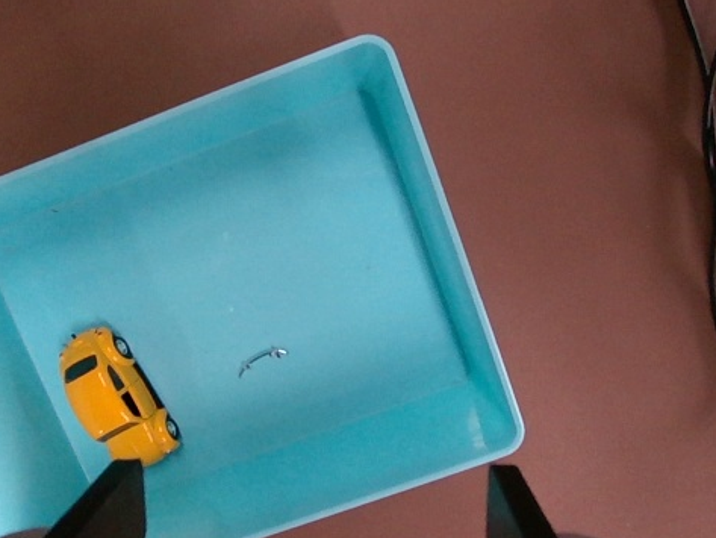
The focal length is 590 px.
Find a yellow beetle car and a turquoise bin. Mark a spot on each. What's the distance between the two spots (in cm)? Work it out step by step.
Yellow beetle car: at (118, 408), depth ~ 39.4 cm
Turquoise bin: at (270, 214), depth ~ 41.2 cm
Difference across the image ~ 16.6 cm
Depth difference = 41.2 - 39.4 = 1.8 cm
Distance = sqrt(difference across the image**2 + depth difference**2) = sqrt(16.6**2 + 1.8**2) = 16.7 cm
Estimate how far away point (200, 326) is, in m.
0.423
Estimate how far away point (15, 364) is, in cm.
40.8
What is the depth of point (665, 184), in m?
0.408
